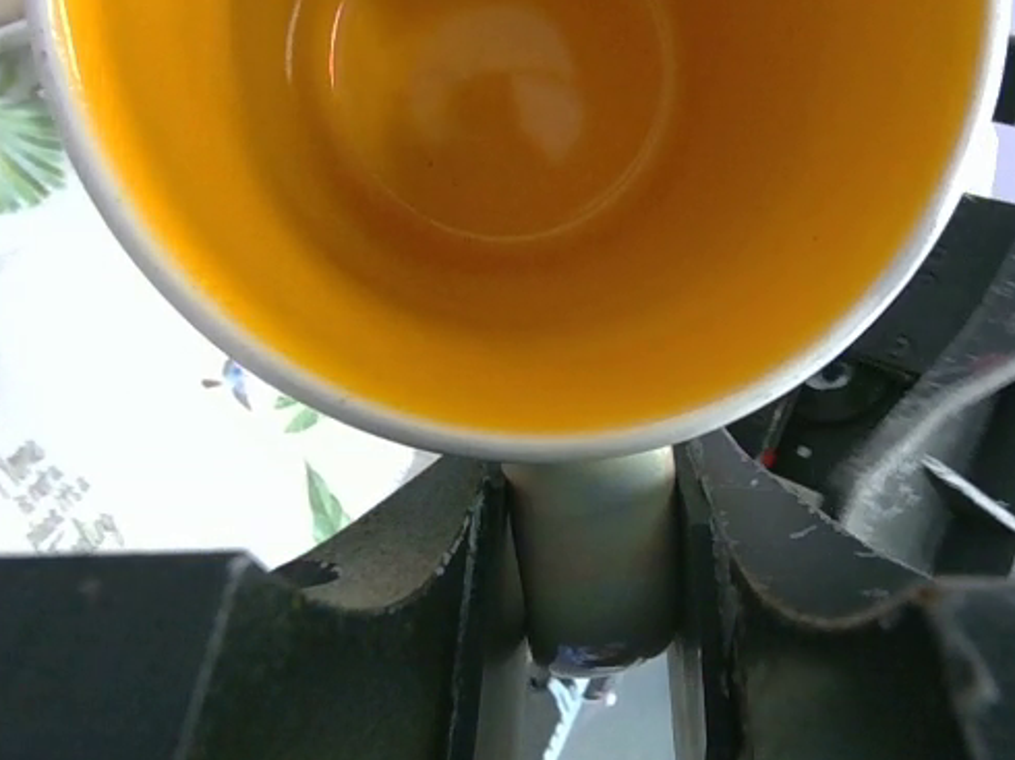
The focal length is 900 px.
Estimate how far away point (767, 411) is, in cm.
22.6
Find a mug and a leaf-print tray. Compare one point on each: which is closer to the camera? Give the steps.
Mug: pixel (525, 59), depth ~ 14.9 cm
Leaf-print tray: pixel (85, 435), depth ~ 35.4 cm
Compare the depths: 14.9 < 35.4
Closer to the camera: mug
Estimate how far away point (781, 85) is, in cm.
12.4
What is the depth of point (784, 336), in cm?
9.1
